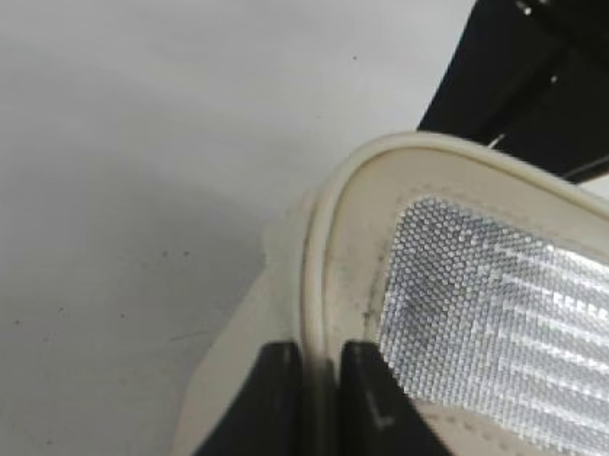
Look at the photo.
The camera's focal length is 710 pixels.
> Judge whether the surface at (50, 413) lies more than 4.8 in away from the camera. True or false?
True
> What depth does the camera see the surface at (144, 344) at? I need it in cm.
27.1 cm
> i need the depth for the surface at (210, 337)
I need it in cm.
27.9 cm
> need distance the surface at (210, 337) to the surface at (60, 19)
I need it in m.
0.159 m
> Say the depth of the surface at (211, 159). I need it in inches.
12.2 in
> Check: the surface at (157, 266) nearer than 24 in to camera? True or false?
True
